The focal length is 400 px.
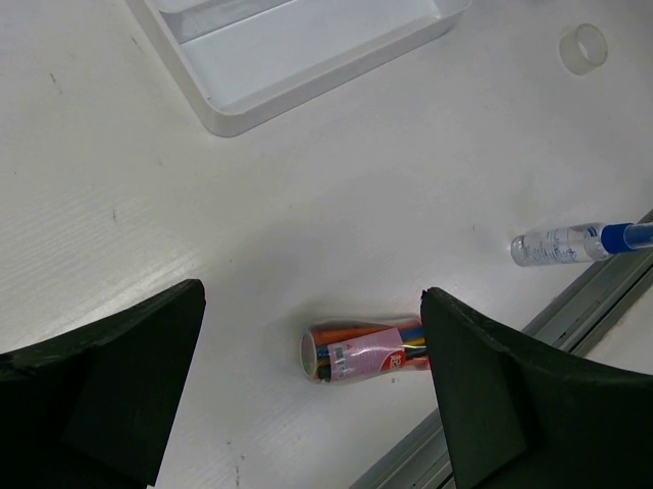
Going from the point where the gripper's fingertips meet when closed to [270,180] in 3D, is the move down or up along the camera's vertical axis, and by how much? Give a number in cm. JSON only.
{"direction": "up", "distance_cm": 7.1}

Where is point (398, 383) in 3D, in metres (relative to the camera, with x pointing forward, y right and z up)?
(0.337, 0.061, -0.114)

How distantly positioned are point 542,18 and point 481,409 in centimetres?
50.4

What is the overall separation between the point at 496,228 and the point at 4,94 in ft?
1.35

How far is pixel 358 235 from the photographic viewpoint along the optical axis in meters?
0.34

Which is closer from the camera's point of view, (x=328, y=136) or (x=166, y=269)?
(x=166, y=269)

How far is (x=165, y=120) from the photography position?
30.0cm

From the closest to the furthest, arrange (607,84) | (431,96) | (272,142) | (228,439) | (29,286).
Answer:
(29,286) → (228,439) → (272,142) → (431,96) → (607,84)

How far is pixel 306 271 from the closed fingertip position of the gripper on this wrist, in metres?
0.17

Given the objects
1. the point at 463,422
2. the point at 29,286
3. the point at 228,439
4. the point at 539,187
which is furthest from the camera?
the point at 539,187

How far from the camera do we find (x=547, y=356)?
0.08m

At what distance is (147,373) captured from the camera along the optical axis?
0.343 feet

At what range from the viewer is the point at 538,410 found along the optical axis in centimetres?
6.8

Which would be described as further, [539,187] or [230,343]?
[539,187]

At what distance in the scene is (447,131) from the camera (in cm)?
38.4

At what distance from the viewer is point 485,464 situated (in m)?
0.09

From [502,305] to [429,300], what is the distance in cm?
28.1

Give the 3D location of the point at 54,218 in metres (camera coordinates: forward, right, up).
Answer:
(0.269, -0.184, 0.020)

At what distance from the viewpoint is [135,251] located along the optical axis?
0.28 m

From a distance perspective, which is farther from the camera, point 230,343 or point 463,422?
point 230,343

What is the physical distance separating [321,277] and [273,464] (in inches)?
5.71

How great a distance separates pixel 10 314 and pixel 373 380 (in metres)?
0.26

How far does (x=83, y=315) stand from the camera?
26.8 centimetres

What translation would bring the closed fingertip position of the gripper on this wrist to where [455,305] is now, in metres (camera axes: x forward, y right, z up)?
(-0.030, 0.044, 0.000)

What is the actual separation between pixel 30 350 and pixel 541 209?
17.30 inches

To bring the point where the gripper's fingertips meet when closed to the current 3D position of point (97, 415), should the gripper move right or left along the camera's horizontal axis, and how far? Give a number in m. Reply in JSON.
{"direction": "left", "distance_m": 0.041}

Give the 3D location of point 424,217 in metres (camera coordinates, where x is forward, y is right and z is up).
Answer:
(0.364, 0.089, 0.028)
